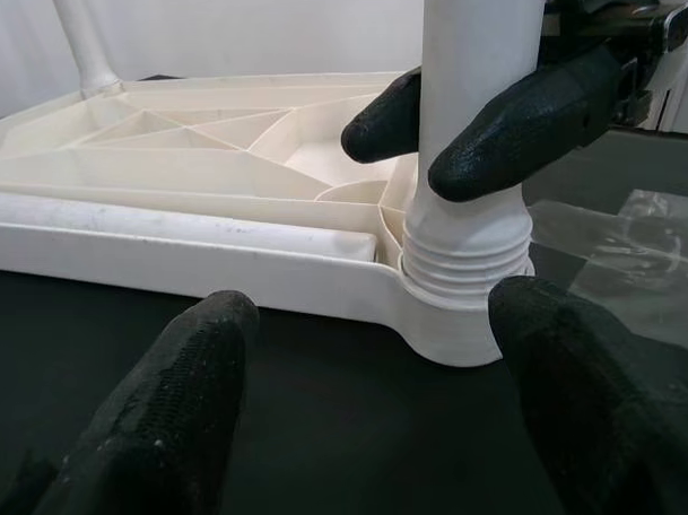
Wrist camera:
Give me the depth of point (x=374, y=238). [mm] roughly 213 millimetres
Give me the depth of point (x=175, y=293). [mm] roughly 242 millimetres
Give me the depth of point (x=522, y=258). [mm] roughly 176 millimetres
